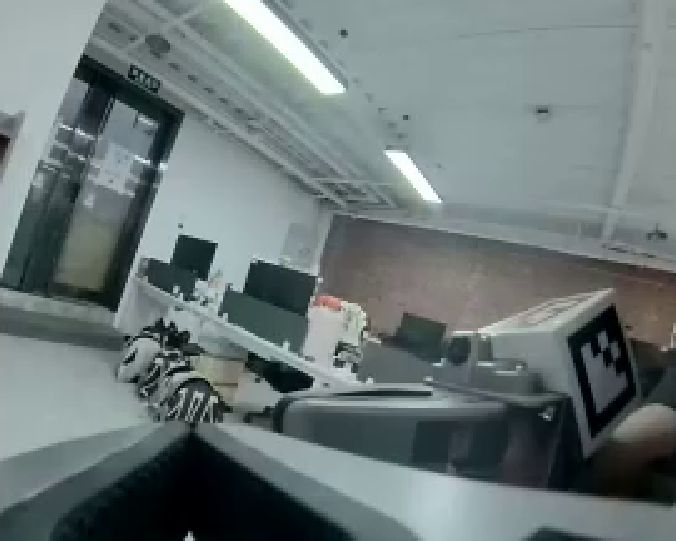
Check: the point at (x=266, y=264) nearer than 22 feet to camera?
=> yep
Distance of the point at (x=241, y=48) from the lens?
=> 8.7 feet
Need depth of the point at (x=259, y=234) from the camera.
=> 15.7 feet
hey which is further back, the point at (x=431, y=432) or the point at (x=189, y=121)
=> the point at (x=189, y=121)
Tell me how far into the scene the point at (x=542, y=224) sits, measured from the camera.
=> 15.1 feet
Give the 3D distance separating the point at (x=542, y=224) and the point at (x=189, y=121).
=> 13.9 feet
